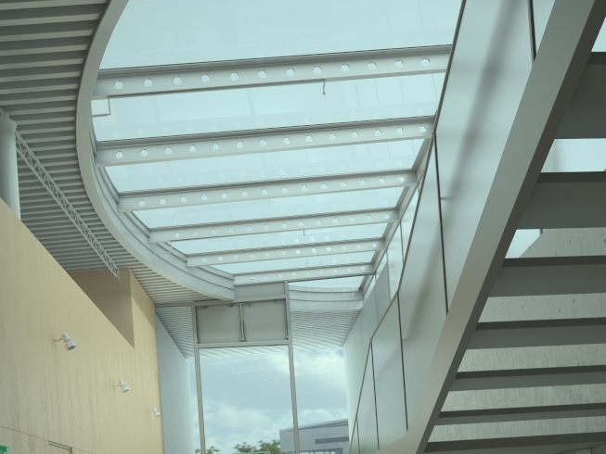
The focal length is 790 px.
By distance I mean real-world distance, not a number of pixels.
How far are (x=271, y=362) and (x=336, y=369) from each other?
1.40m

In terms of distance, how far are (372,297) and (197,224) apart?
16.1 ft

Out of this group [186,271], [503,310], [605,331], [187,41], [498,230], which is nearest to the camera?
[498,230]

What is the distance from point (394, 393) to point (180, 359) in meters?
11.8

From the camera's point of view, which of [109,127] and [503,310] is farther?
[109,127]

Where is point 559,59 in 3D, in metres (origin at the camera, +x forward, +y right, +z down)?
(2.59, 0.77, -0.48)

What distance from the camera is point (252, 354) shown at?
17.1m

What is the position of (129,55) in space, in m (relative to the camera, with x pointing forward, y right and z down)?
(9.14, -1.72, -1.61)

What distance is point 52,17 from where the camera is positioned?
7.48 metres

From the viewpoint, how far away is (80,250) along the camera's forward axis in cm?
1337

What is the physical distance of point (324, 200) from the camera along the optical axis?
45.4 ft

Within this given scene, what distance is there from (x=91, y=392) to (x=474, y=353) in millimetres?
4849

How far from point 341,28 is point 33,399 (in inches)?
190

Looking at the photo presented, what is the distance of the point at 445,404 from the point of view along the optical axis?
1081 cm

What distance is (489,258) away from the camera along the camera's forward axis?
10.8 ft

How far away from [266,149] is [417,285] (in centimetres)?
642

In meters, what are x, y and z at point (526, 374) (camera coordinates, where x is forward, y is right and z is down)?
(4.23, 1.21, 0.76)

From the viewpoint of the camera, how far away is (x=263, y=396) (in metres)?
16.8

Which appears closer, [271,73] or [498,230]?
[498,230]

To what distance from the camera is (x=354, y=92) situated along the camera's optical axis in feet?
34.2

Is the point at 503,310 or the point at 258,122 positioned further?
the point at 258,122

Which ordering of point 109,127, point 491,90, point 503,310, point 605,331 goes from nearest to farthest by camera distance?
point 491,90 < point 605,331 < point 503,310 < point 109,127

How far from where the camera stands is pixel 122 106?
33.2 ft
